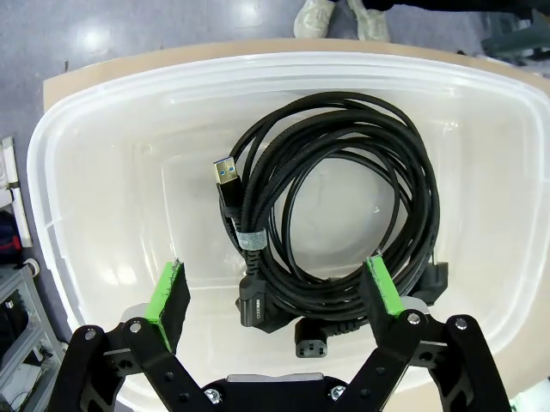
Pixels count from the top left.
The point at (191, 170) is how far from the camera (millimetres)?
Roughly 236mm.
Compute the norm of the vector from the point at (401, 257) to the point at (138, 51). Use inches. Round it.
Roughly 44in.
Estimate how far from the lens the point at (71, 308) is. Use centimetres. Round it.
Roughly 15cm.
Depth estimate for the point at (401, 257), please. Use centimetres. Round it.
Roughly 24cm.
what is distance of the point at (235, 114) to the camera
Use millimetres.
Roughly 217mm.
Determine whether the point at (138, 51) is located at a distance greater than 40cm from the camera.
Yep.
